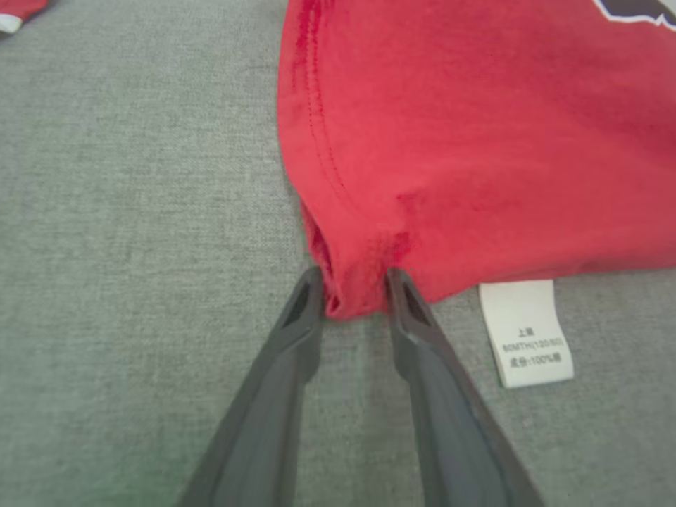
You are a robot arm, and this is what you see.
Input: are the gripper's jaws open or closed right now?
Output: mostly closed, pinching something
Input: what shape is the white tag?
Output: roughly rectangular
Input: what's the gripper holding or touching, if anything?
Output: it's pinching the corner of a piece of red fabric.
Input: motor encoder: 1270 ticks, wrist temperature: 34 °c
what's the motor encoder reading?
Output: 1270 ticks
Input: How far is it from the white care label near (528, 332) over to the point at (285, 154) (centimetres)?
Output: 10.1
